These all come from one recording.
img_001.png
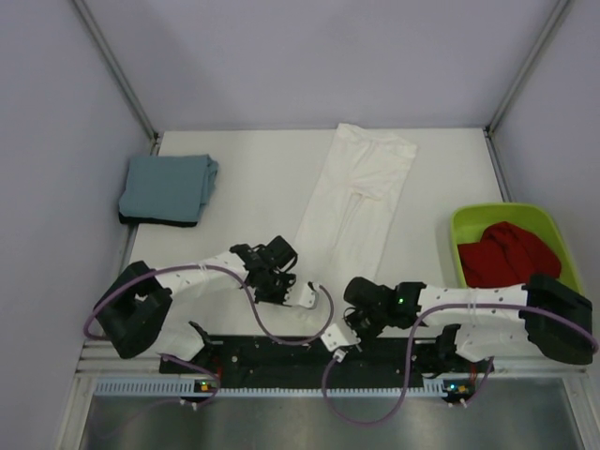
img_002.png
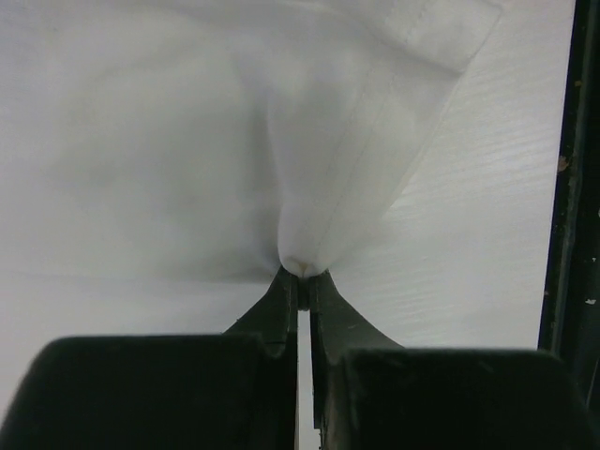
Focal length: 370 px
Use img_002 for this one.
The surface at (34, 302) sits 16 centimetres from the camera.
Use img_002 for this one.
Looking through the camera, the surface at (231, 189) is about 13 centimetres away.
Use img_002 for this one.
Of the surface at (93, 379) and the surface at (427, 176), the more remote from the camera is the surface at (427, 176).
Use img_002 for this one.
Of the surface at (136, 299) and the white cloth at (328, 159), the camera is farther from the surface at (136, 299).
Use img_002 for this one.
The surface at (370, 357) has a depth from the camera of 3 centimetres.
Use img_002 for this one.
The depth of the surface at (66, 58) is 11 centimetres.
